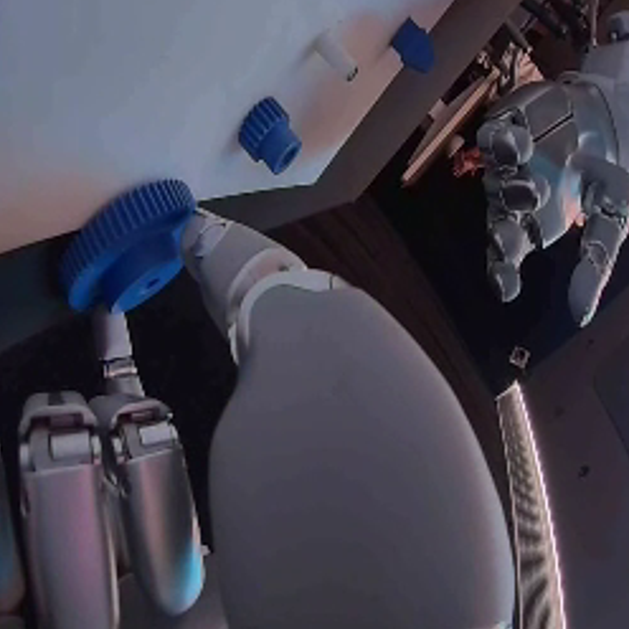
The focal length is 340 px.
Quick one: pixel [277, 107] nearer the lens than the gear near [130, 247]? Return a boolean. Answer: False
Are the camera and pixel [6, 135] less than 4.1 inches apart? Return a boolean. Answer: True
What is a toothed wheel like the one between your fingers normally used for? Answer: It is normally used to pass rotation on to another part by meshing teeth.
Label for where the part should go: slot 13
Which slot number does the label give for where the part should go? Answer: The label gives slot 13.
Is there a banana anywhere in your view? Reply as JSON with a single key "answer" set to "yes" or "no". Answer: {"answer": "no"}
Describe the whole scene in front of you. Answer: My grey robotic fingers are holding a large blue toothed part at the edge of a pale surface. Smaller blue parts and a white peg are on that surface, and another silvery robotic hand is visible on the right over a dark background.
